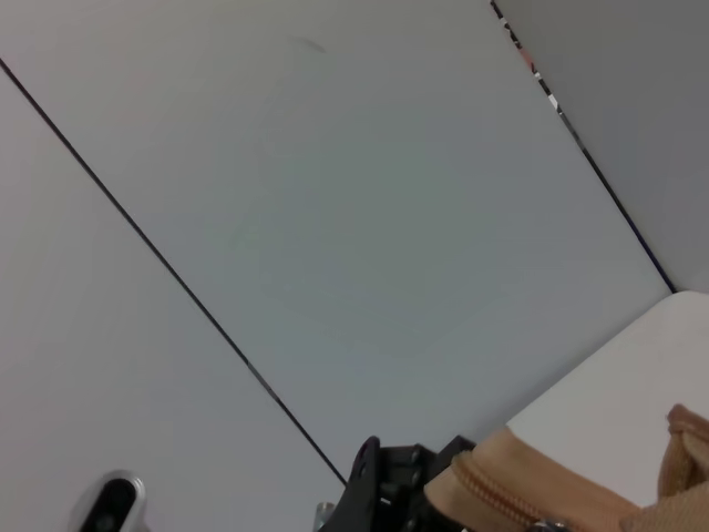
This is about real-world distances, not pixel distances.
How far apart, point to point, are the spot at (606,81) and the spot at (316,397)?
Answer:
41.0 centimeters
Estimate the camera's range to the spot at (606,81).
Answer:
60.0 centimeters
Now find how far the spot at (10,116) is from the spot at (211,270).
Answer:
22.3 centimeters
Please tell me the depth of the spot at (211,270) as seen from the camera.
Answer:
65.6 centimeters
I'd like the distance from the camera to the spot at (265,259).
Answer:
66.2 centimeters
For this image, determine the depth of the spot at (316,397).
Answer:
69.3 centimeters
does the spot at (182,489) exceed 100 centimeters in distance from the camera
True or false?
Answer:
False
